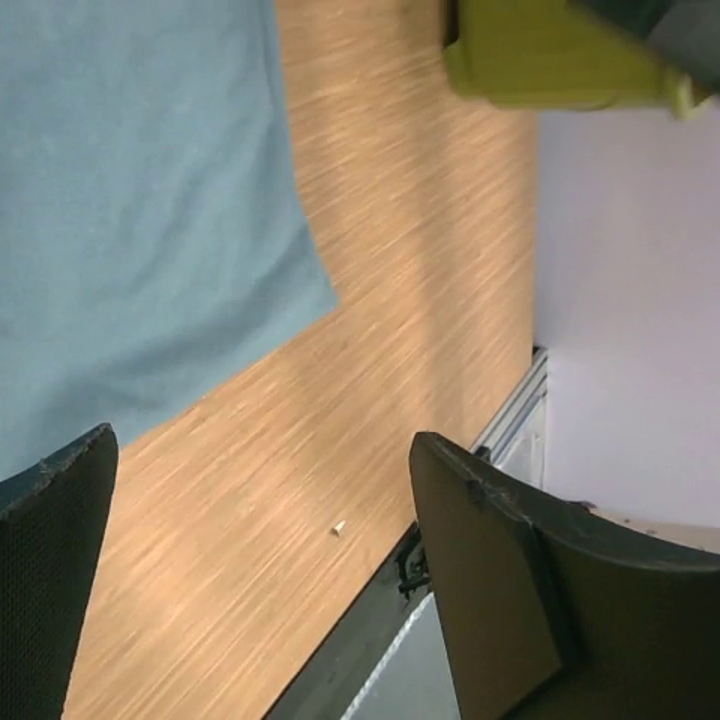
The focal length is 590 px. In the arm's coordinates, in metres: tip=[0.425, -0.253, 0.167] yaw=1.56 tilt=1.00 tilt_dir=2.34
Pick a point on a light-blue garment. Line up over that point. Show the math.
Light-blue garment: at (54, 233)
Going straight down, the gripper lands at: (10, 351)
Offset right in the image ≈ 0.025 m
Offset up in the image ≈ 0.046 m
Image right, in the arm's axes = (cos(yaw), sin(yaw)) = (cos(1.56), sin(1.56)) = (0.011, 1.000)
Image up, in the arm's axes = (-sin(yaw), cos(yaw)) = (-1.000, 0.011)
Move = offset right * image right + offset up * image up = 0.025 * (0.011, 1.000) + 0.046 * (-1.000, 0.011) = (-0.046, 0.026) m
Target = tip + move = (0.425, -0.253) + (-0.046, 0.026) = (0.379, -0.227) m
Distance to move = sqrt((-0.046)^2 + 0.026^2) = 0.053 m
Already lined up (within 0.02 m)? 0.053 >= 0.02, so no
